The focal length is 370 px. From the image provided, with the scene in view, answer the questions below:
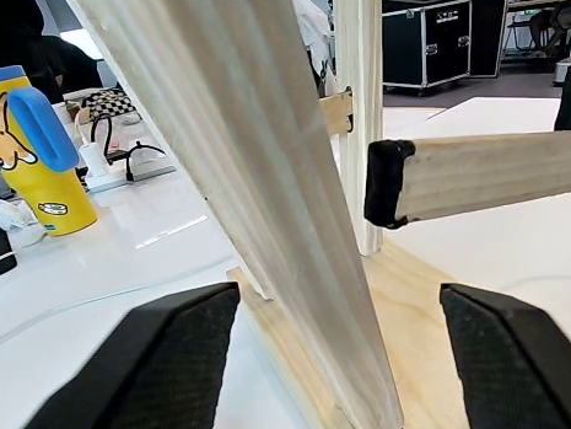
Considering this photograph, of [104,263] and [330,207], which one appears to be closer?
[330,207]

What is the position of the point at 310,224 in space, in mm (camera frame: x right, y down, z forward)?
(5, 2, 74)

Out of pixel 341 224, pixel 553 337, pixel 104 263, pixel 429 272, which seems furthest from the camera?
pixel 104 263

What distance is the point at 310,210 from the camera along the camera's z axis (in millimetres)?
73

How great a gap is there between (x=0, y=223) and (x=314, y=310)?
0.704 metres

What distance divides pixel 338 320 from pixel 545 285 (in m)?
0.238

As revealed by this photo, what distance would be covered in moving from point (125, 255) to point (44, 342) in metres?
0.140

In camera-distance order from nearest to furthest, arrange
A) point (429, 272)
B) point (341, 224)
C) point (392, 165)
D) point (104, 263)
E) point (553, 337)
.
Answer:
point (553, 337) → point (341, 224) → point (392, 165) → point (429, 272) → point (104, 263)

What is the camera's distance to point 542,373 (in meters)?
0.050

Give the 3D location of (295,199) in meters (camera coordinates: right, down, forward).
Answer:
(0.002, -0.003, 0.070)

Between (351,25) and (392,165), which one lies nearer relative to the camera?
(392,165)

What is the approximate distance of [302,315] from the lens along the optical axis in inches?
3.42

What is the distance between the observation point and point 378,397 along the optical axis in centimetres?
12.6

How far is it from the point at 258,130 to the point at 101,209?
642mm

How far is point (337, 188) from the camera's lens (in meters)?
0.075

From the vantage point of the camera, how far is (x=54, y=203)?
0.556 meters

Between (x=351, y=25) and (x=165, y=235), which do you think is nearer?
(x=351, y=25)

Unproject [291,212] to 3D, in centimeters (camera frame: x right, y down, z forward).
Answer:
(0.1, 0.0, 7.1)

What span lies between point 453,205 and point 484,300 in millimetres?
64

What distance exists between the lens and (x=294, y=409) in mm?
208

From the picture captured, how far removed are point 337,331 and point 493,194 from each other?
88 millimetres

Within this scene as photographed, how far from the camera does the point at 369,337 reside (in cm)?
10.4

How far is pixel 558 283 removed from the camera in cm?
24.7
